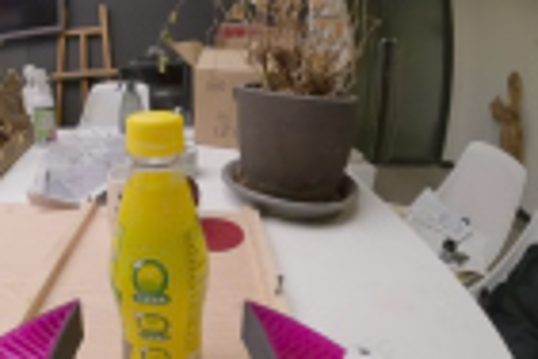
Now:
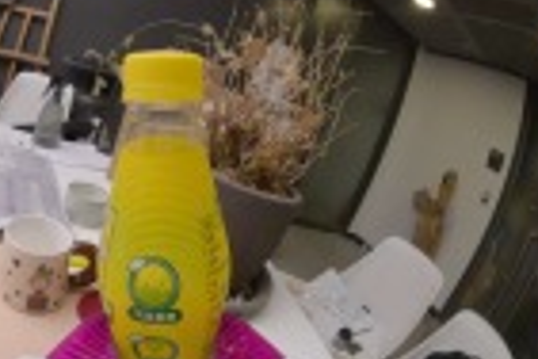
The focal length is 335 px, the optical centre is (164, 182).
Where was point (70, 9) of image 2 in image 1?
[119, 19]
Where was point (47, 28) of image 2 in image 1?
[105, 42]
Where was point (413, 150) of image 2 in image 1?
[477, 62]
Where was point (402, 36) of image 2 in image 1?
out of view
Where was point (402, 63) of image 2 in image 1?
out of view
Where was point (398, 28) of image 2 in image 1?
out of view
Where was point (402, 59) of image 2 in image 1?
out of view
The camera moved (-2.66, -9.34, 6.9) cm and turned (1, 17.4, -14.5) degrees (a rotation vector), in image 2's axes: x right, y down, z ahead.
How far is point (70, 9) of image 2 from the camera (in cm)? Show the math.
Match in image 1: (119, 19)
Lens distortion: too large to triangulate
Depth by eye ~ 215.8 cm
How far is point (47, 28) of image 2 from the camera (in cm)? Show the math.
Match in image 1: (105, 42)
Lens distortion: too large to triangulate
Depth by eye ~ 212.3 cm
